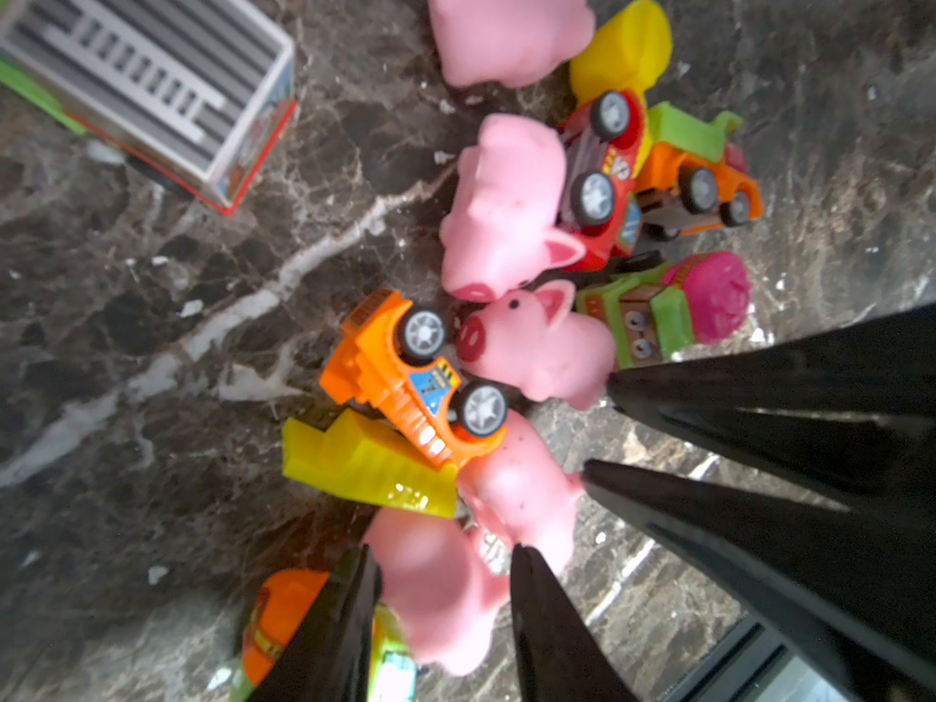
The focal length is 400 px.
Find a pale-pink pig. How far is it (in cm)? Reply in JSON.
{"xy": [518, 491], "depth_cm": 10.5}
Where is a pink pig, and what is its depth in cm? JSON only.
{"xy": [502, 237], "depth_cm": 9.3}
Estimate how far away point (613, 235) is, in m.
0.113
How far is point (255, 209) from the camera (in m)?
0.097
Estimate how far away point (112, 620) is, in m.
0.094
